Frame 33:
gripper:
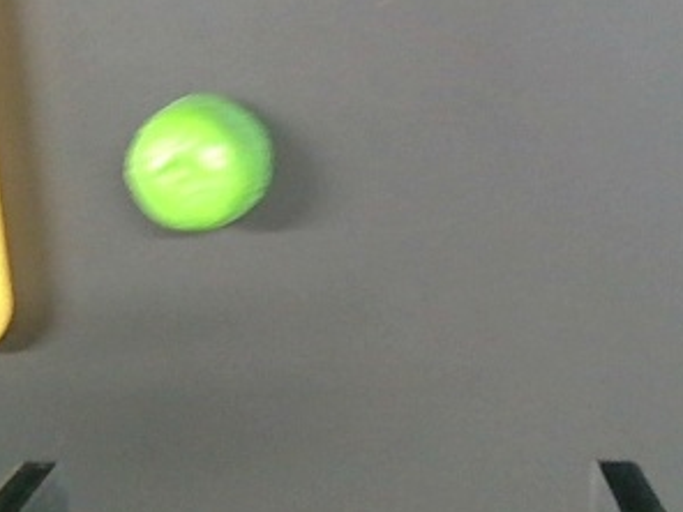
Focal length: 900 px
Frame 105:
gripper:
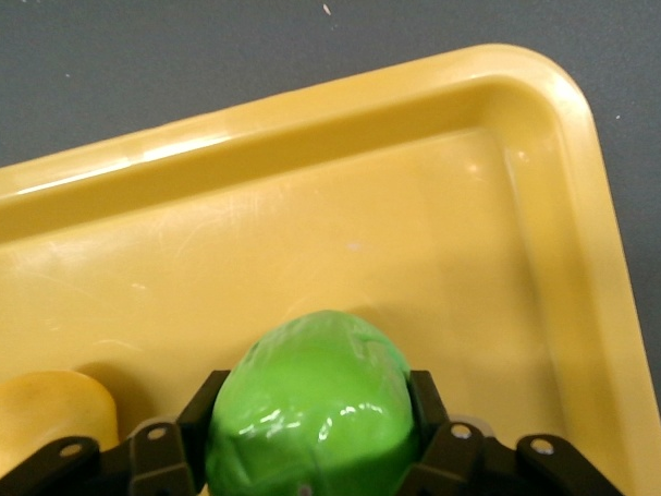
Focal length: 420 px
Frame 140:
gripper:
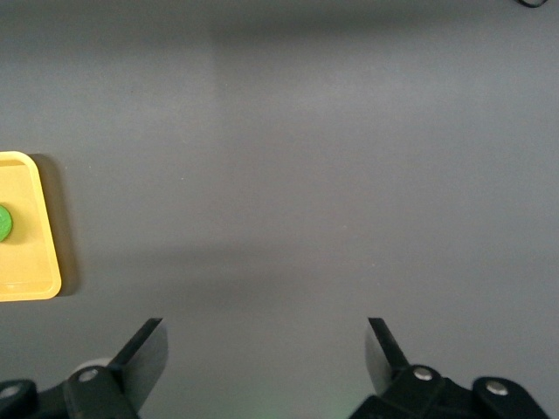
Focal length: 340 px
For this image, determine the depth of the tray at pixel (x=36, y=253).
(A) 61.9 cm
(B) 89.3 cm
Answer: (A)
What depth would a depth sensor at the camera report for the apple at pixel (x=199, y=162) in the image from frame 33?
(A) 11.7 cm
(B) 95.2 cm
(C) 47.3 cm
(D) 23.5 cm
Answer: (C)
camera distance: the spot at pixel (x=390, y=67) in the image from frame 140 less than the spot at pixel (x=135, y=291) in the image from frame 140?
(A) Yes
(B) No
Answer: (A)
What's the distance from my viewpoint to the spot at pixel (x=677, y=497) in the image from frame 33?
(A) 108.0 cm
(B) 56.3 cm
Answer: (B)
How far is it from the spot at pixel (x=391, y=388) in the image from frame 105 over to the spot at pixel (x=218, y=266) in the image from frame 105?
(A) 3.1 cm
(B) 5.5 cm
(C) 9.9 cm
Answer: (C)
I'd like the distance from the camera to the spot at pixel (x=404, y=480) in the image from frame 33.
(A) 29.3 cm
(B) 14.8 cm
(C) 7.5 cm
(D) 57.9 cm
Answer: (D)
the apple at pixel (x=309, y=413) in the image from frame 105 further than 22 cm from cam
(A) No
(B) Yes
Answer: (A)
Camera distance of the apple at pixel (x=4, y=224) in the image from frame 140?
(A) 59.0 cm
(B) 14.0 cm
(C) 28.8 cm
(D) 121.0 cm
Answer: (A)
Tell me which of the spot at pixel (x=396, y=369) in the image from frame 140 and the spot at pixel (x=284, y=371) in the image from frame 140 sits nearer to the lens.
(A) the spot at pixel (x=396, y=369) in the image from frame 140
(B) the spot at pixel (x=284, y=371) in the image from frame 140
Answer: (A)
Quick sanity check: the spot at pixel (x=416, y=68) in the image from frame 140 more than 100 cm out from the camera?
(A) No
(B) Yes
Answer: (A)
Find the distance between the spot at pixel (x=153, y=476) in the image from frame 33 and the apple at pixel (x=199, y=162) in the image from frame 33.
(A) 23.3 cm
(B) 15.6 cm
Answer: (A)
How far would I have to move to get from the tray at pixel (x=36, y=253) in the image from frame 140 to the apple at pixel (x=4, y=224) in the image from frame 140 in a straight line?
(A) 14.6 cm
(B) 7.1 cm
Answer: (B)
